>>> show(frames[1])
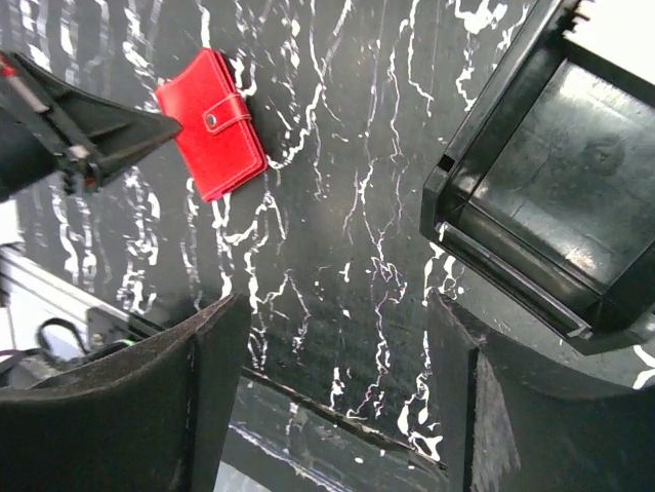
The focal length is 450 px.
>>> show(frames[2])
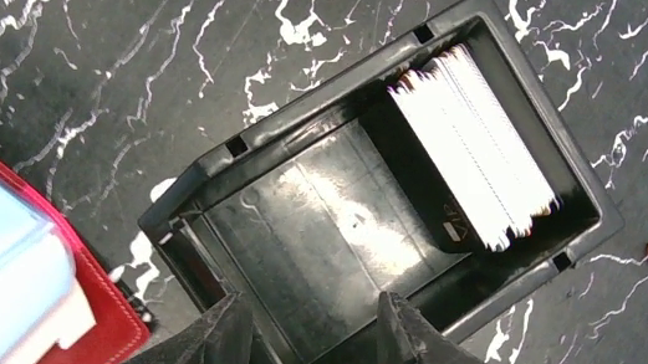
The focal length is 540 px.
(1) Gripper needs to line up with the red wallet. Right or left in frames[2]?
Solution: Left
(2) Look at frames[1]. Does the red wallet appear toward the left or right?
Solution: Left
